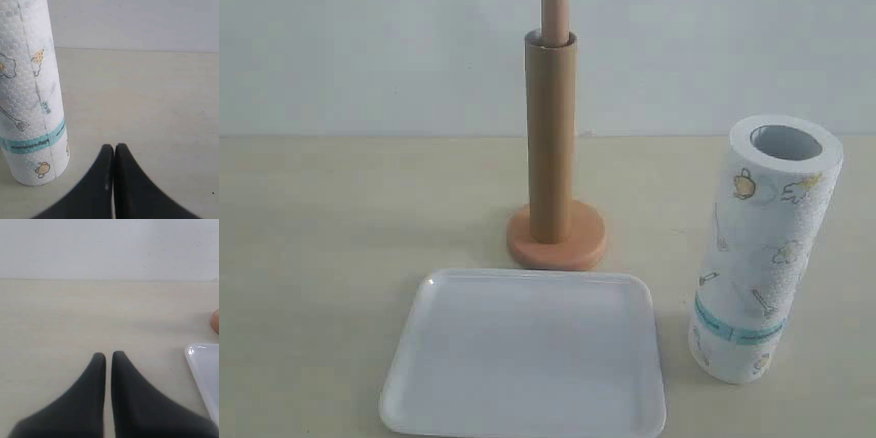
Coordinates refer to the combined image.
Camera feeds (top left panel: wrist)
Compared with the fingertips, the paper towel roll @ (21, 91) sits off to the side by 91 mm to the left.
